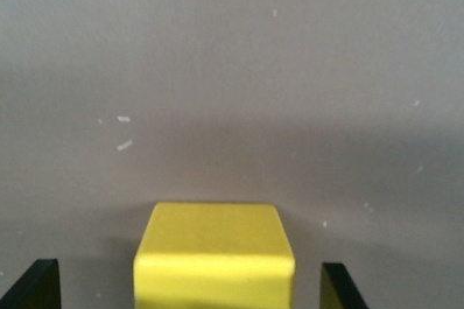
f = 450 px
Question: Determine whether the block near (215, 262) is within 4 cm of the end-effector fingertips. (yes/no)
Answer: Yes.

